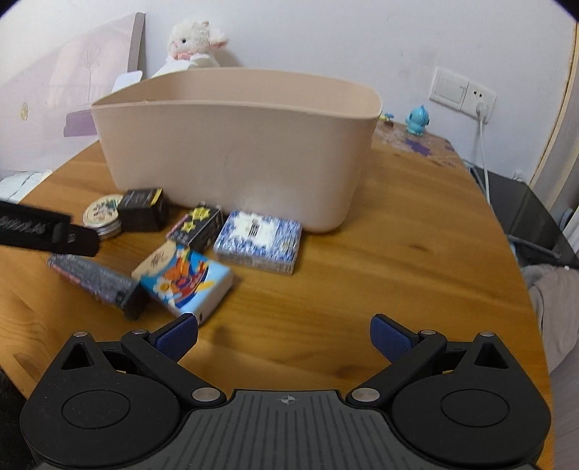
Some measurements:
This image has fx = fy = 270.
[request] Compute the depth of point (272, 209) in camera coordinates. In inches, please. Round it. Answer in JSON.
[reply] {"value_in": 9}
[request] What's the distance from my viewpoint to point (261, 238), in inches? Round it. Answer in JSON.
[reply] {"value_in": 8}
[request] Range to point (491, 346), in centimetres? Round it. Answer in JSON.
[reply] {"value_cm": 7}
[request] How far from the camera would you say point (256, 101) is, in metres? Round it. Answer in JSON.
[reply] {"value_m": 0.34}
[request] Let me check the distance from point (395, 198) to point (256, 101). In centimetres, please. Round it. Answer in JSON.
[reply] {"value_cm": 23}
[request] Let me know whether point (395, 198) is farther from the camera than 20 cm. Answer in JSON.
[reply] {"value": true}
